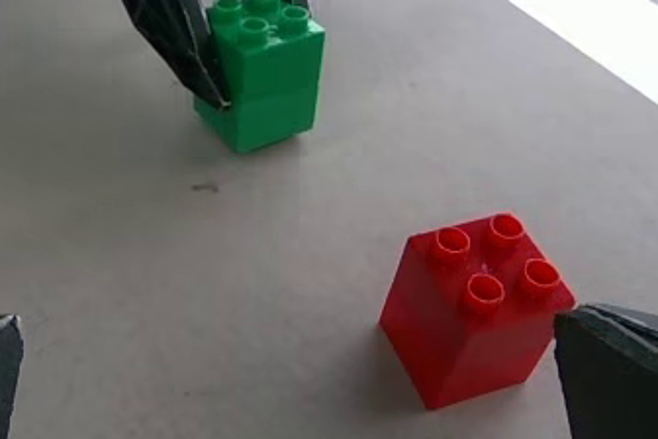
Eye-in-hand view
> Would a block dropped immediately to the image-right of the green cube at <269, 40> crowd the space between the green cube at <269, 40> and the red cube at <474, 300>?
yes
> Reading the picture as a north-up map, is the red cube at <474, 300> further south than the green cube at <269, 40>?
yes
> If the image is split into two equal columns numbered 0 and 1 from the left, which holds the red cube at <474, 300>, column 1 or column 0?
column 1
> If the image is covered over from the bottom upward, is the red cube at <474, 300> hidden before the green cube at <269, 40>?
yes
